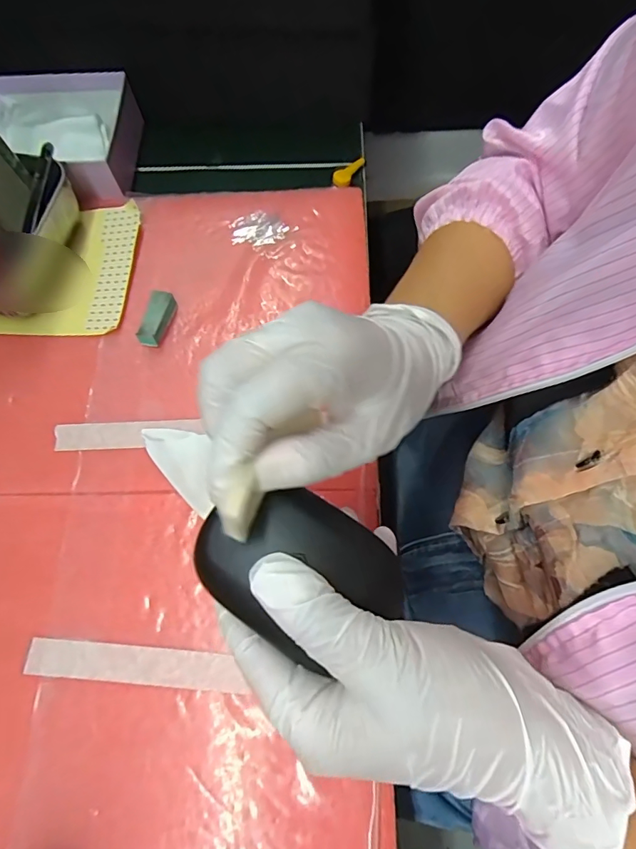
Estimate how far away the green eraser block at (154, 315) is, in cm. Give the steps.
Endpoints: (167, 292), (147, 346)
Physical size ≈ 4.3 cm
Apparent size = √((167 - 147)² + (346 - 292)²) = 58 px
Focal length ≈ 440 px
Depth = focal length × physical size / apparent size = 440 × 4.3 / 58 = 32.6 cm
